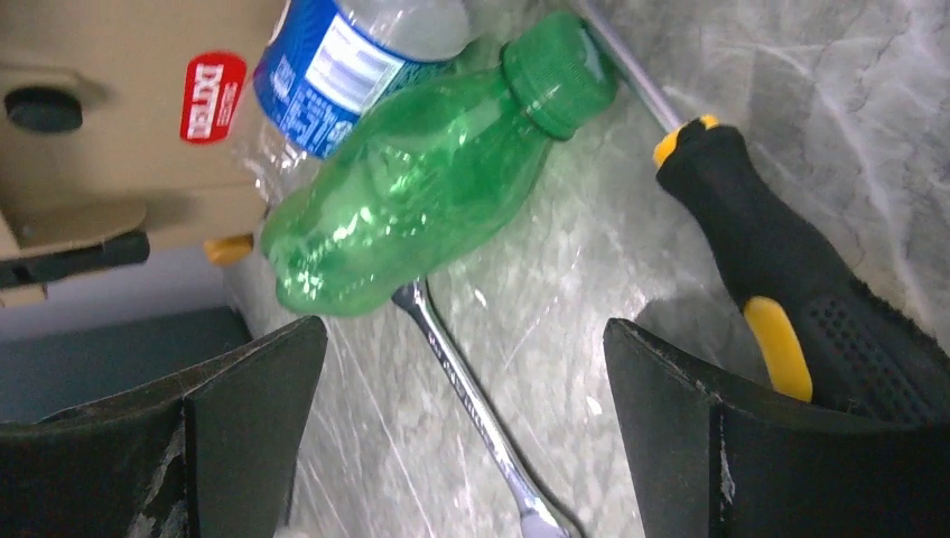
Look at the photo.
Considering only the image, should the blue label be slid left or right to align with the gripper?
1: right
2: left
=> 1: right
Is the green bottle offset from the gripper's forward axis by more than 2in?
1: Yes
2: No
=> 2: No
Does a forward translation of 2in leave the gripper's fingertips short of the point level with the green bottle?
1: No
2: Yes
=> 1: No
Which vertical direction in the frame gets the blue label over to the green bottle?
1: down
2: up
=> 1: down
